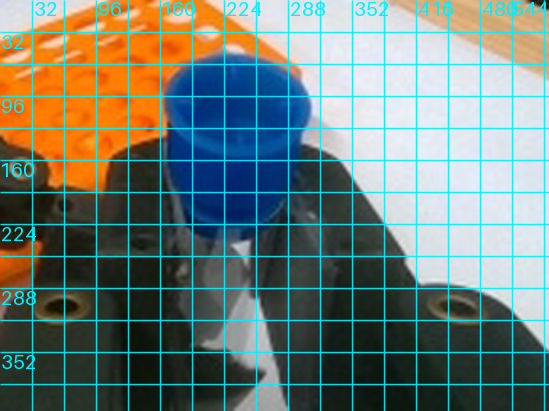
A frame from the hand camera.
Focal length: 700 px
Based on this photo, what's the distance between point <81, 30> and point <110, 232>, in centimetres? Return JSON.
{"result_cm": 32.5}
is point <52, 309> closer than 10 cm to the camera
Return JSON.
{"result": true}
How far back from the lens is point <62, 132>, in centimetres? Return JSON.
{"result_cm": 30.6}
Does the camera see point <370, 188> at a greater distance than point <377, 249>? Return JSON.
{"result": true}
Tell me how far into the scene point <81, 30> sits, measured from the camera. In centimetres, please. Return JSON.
{"result_cm": 37.5}
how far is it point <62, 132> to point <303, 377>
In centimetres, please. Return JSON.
{"result_cm": 24.8}
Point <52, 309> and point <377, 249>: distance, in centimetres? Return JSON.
{"result_cm": 3.5}
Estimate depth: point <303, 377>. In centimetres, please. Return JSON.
{"result_cm": 8.5}
